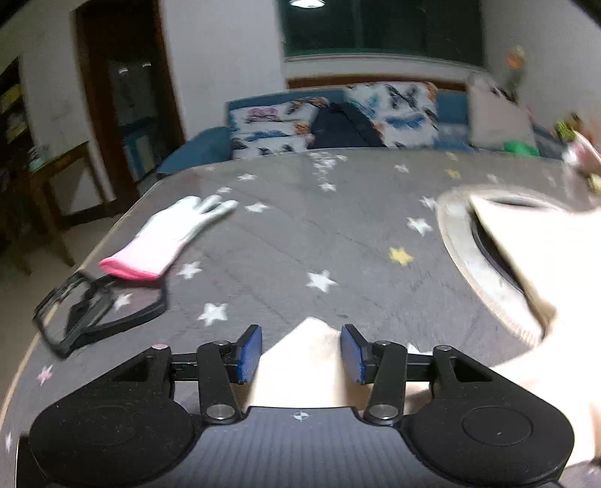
Input: Depth reading at the spot at pixel (494, 360) in centimeters? Digits only.
Output: 15
Input: Measured from the camera, is the spot at pixel (281, 294) farther than the spot at pixel (239, 174)?
Output: No.
Input: Distance between the spot at pixel (494, 360) and the spot at pixel (281, 294) please
(Unit: centimeters) Digits only.
Output: 17
Input: What depth does the camera see the spot at pixel (440, 85) at in centimeters? Digits only.
Output: 171
Input: does the spot at pixel (303, 221) exceed 40 centimeters in distance from the camera
Output: No.
